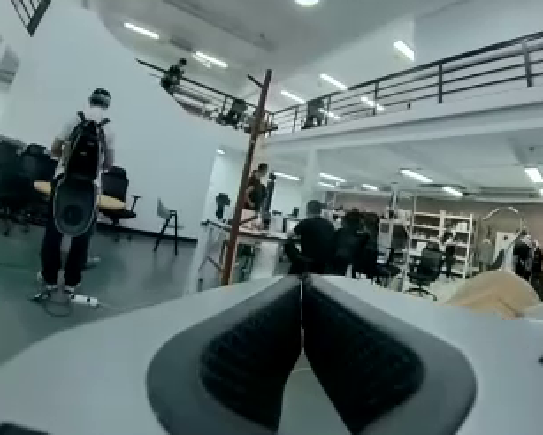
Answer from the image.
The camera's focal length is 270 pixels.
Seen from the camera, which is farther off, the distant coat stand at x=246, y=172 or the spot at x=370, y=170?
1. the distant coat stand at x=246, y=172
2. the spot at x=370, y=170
2
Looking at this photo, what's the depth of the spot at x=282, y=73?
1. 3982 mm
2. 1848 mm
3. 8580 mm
3
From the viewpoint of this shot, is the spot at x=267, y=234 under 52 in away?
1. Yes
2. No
2
